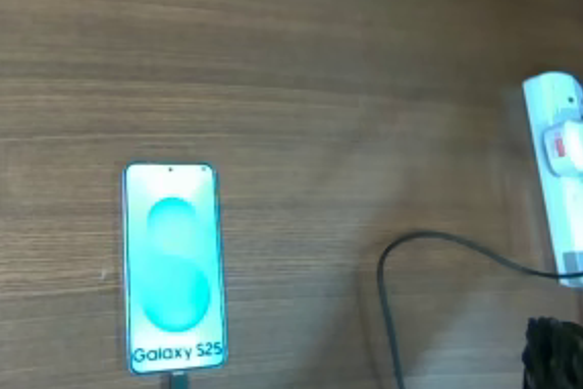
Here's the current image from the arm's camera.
Operator: Width of the turquoise-screened rectangular phone at (172, 190) please. Round it.
Robot: My estimate is 7 cm.
